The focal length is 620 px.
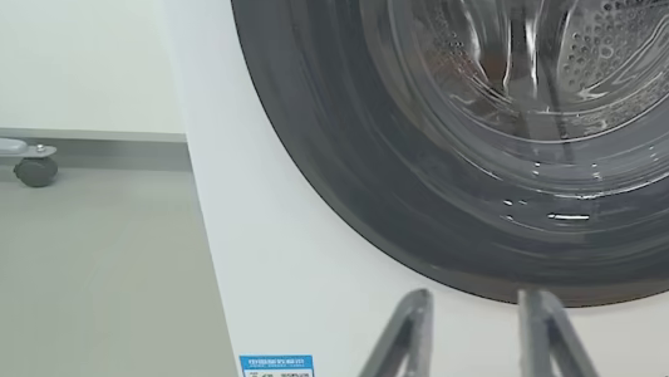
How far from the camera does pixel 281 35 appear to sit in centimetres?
42.8

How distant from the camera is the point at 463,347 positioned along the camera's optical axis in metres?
0.55

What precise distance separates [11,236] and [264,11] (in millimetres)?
823

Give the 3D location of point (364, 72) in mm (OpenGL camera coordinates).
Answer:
(23, 79, -447)

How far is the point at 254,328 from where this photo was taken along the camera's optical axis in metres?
0.57

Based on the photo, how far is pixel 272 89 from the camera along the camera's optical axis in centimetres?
44.5

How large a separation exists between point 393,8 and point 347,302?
0.810 ft

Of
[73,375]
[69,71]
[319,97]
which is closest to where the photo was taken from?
[319,97]

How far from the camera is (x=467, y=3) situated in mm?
471

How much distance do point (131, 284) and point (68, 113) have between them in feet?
1.39

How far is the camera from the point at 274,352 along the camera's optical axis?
0.58 meters

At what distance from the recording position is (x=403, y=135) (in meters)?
0.46

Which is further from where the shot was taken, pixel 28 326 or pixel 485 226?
pixel 28 326

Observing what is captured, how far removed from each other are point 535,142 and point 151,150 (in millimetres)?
932

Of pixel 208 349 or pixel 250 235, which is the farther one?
pixel 208 349

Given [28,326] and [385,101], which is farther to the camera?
[28,326]

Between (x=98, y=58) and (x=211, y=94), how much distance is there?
765 mm

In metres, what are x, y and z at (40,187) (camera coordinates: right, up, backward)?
(-0.514, -0.007, -1.234)

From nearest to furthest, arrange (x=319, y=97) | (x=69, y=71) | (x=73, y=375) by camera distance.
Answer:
1. (x=319, y=97)
2. (x=73, y=375)
3. (x=69, y=71)

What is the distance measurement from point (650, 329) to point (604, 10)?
0.29 meters

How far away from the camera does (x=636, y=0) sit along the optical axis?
46.2 cm

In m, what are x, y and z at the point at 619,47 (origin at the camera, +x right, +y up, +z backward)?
(0.226, 0.116, -0.478)

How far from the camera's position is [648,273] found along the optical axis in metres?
0.47
